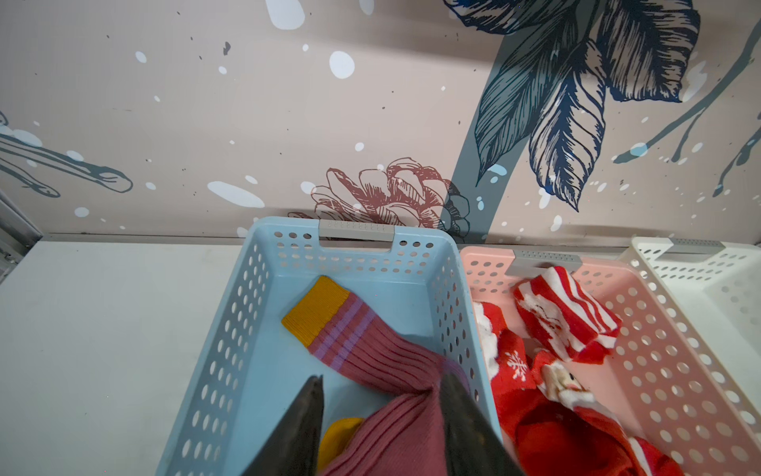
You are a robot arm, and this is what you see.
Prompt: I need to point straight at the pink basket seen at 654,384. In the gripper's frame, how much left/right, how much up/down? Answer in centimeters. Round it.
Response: You'd move 28 cm to the right and 16 cm down.

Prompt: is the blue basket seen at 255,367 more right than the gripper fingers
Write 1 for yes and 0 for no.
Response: 0

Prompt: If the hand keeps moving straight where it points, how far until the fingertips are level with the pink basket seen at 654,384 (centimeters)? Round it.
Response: The pink basket seen at 654,384: 11 cm.

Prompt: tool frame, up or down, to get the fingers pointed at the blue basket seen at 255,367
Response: Go down.

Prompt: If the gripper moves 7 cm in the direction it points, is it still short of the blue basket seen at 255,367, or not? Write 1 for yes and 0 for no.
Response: 1

